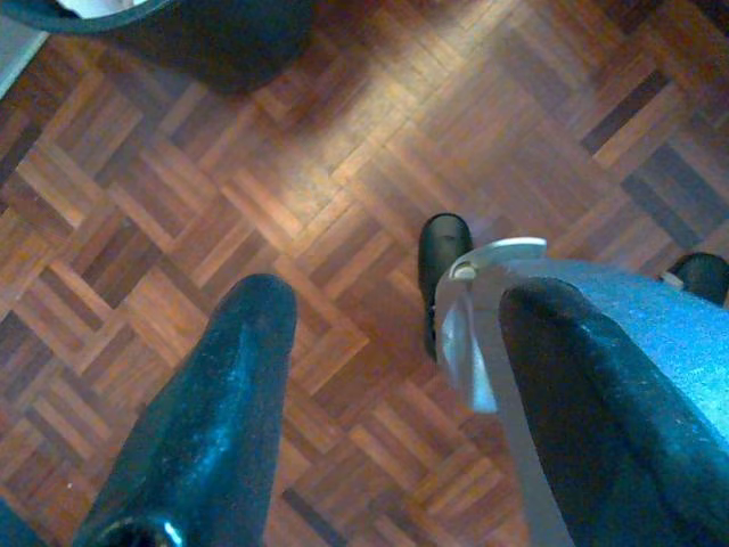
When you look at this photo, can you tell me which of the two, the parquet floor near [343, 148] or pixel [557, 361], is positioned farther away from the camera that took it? The parquet floor near [343, 148].
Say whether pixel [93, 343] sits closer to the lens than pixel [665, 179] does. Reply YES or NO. NO.
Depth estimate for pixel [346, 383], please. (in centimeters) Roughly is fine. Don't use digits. Sixty-five centimetres.
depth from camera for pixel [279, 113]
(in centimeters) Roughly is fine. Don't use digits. Sixty-one centimetres.
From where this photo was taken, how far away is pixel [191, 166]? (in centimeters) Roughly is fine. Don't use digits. Sixty-three centimetres.
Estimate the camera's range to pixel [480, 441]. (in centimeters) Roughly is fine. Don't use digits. Sixty-four centimetres.
